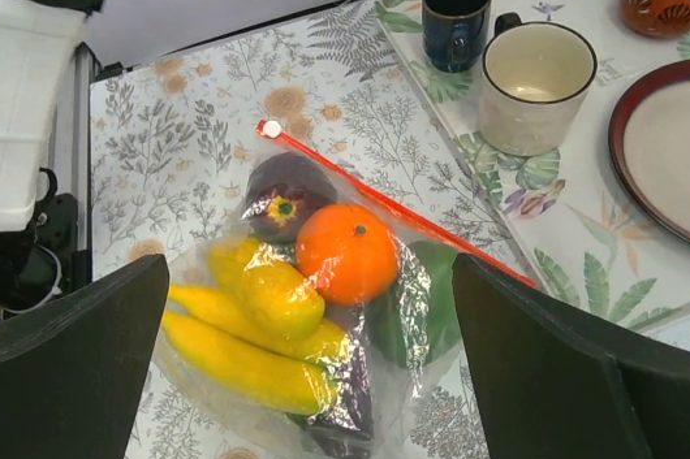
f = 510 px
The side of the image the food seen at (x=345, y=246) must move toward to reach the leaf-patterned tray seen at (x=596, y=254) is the right.
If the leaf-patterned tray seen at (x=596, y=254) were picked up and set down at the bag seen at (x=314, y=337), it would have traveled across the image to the left.
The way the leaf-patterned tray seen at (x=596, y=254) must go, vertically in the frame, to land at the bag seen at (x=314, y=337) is down.
